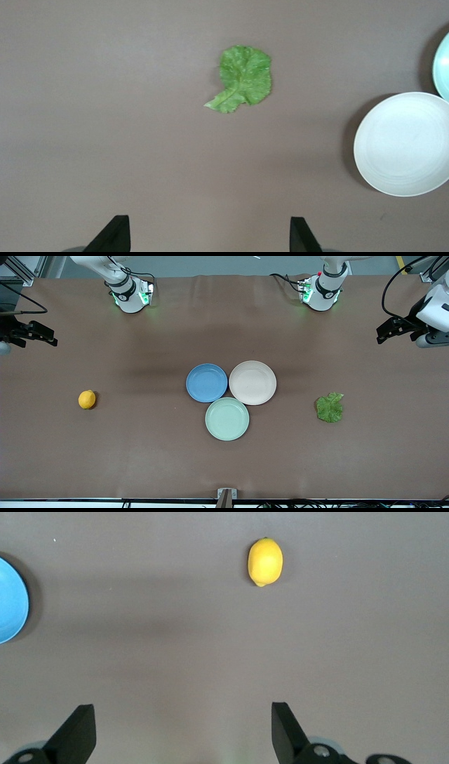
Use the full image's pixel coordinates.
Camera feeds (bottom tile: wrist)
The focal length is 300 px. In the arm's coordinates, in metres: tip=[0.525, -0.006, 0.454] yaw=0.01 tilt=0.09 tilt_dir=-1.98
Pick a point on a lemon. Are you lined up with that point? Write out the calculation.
Lemon: at (264, 561)
Spot straight below the gripper: (203, 586)
Offset right in the image ~ 0.110 m
Offset up in the image ~ 0.053 m
Image right, in the arm's axes = (cos(yaw), sin(yaw)) = (cos(0.01), sin(0.01)) = (1.000, 0.010)
Image up, in the arm's axes = (-sin(yaw), cos(yaw)) = (-0.010, 1.000)
Move = offset right * image right + offset up * image up = 0.110 * (1.000, 0.010) + 0.053 * (-0.010, 1.000) = (0.109, 0.054) m
Target = tip + move = (0.525, -0.006) + (0.109, 0.054) = (0.634, 0.048) m
Length of the move = sqrt(0.109**2 + 0.054**2) = 0.122 m
Lined up (within 0.02 m)? 0.122 >= 0.02, so no
